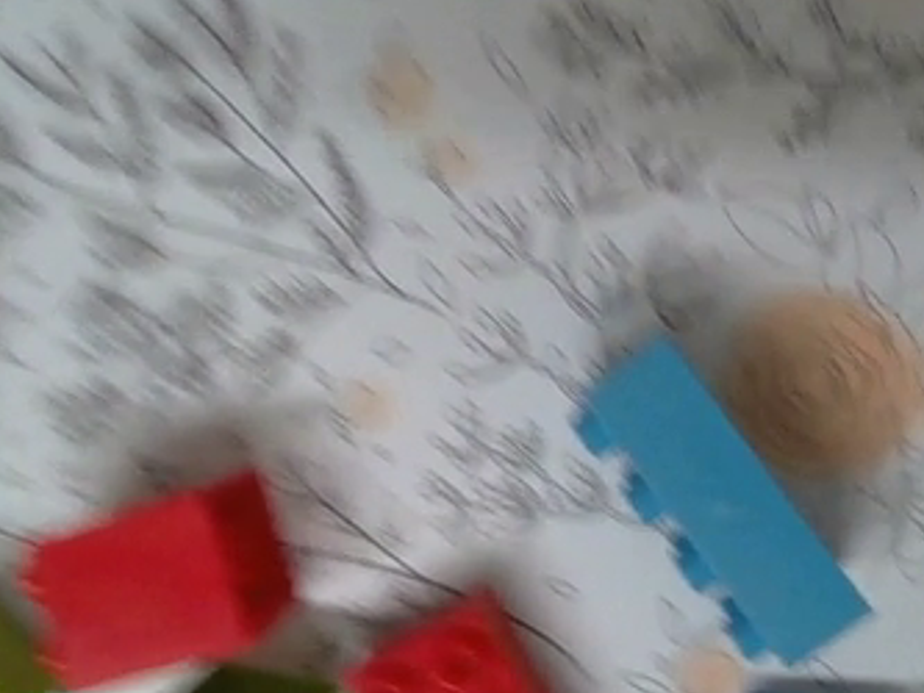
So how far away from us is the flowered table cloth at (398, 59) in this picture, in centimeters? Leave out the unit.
22.8
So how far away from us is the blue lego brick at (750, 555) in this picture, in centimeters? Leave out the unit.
19.6
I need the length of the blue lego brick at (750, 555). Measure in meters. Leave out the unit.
0.063
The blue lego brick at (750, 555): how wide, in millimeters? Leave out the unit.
22
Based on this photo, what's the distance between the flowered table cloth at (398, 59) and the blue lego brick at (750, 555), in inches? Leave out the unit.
4.9
